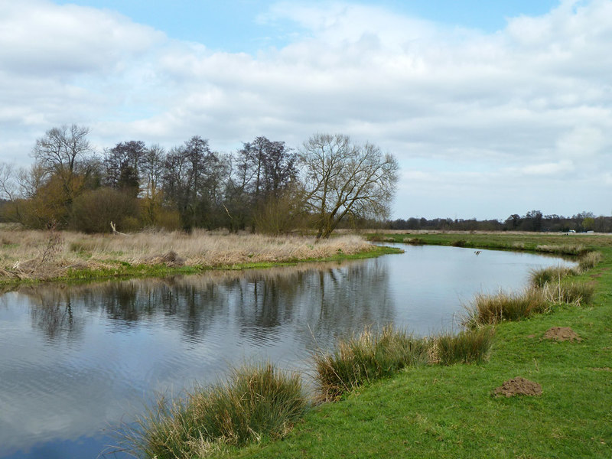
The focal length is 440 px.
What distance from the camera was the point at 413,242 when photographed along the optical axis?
5869 cm

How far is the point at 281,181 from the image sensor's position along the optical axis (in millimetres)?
49688

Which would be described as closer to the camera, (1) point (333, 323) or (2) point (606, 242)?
(1) point (333, 323)

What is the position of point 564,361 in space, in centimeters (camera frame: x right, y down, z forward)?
(419, 214, 707)

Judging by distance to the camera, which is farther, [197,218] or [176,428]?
[197,218]

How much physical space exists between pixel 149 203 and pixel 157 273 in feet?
74.9

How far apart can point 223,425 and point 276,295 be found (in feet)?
37.5

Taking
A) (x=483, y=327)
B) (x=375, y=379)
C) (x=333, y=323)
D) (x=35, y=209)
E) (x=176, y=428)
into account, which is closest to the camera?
(x=176, y=428)

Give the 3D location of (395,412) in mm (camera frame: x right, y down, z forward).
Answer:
(1069, 2179, 5188)

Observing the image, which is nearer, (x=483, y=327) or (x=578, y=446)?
(x=578, y=446)

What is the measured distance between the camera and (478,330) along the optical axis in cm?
811

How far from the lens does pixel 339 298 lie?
16.0 metres

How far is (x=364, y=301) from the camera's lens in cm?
1555

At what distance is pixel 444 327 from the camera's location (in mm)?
11156

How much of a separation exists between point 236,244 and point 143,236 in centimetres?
585

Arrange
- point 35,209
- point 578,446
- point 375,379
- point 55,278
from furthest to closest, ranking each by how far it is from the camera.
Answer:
point 35,209
point 55,278
point 375,379
point 578,446

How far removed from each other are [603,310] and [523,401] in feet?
23.4

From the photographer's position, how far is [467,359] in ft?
23.8

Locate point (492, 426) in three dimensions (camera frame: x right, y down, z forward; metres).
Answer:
(1.96, 2.07, 4.58)

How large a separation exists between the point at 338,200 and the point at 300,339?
97.2 feet

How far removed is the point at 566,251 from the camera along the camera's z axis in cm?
3988

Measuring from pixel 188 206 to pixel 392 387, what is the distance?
42.3 metres

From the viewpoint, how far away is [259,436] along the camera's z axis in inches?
195
